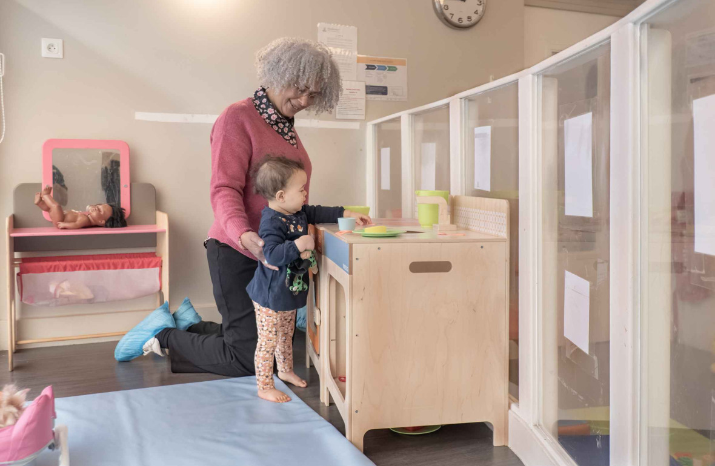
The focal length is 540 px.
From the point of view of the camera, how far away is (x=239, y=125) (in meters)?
1.89

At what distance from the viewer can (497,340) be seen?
5.13 ft

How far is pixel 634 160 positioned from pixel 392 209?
1.80 meters

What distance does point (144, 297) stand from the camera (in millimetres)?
2809

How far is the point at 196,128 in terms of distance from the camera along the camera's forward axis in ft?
9.32

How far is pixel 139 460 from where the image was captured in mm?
1469

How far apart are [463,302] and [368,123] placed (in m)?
1.79

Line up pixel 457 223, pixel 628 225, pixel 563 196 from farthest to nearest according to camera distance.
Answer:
pixel 457 223, pixel 563 196, pixel 628 225

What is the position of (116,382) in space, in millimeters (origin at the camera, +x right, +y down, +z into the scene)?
(-944, 584, 2125)

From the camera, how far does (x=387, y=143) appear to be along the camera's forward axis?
2.90 metres

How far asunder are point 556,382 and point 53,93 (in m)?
2.54

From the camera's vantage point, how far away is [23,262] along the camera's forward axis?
2469 millimetres

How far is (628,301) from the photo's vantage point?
1066 millimetres

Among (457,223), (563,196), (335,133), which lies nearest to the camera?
(563,196)

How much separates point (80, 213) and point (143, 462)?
143cm

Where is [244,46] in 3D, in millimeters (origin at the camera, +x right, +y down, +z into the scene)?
(-600, -990, 2889)

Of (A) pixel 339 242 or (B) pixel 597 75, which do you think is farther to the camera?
(A) pixel 339 242

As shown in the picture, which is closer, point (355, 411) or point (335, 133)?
point (355, 411)

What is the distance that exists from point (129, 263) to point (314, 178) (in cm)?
108

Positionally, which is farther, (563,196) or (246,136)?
(246,136)

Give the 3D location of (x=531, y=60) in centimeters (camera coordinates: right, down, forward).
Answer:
(112, -111, 350)

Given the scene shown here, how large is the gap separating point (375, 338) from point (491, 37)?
2.47 m

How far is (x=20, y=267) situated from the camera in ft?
7.76
